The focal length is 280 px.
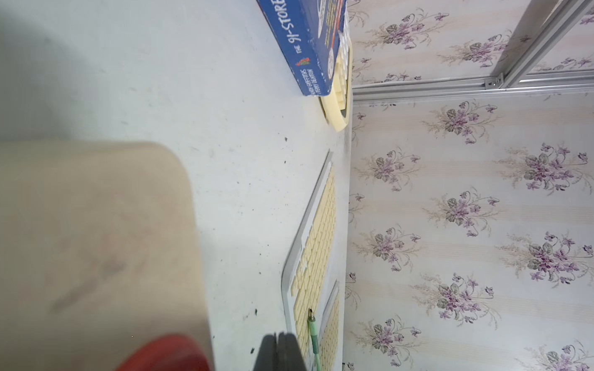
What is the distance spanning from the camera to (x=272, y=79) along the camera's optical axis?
0.177m

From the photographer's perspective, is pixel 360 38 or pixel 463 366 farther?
pixel 463 366

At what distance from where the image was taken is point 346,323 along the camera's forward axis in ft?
2.632

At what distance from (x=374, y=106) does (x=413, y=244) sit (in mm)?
394

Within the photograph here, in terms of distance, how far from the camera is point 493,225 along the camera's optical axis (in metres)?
0.754

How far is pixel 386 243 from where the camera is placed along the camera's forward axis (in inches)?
31.77

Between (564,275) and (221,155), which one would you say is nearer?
(221,155)

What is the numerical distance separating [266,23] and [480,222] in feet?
2.613

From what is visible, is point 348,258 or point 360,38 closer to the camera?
point 360,38

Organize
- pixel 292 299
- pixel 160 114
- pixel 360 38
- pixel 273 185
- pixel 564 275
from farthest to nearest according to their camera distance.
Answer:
pixel 564 275
pixel 360 38
pixel 292 299
pixel 273 185
pixel 160 114

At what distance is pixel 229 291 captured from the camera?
130 mm

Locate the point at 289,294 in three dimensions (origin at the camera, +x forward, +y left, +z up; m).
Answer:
(0.213, 0.006, -0.077)

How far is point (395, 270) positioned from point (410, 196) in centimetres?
19.6

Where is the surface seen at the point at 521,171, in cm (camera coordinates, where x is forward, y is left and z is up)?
(75.8, -57.1, 3.4)

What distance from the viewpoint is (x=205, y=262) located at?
110 millimetres

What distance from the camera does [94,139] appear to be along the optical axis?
0.209 ft

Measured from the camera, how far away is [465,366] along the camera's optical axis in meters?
0.726

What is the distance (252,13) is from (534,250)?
0.871 meters

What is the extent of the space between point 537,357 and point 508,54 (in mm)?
674

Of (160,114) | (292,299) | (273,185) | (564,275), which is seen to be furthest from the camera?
(564,275)

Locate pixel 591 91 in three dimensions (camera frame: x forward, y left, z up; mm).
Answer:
(745, -727, 218)

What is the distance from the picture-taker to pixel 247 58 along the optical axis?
14.2 cm

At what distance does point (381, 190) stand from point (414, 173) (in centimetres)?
9.9
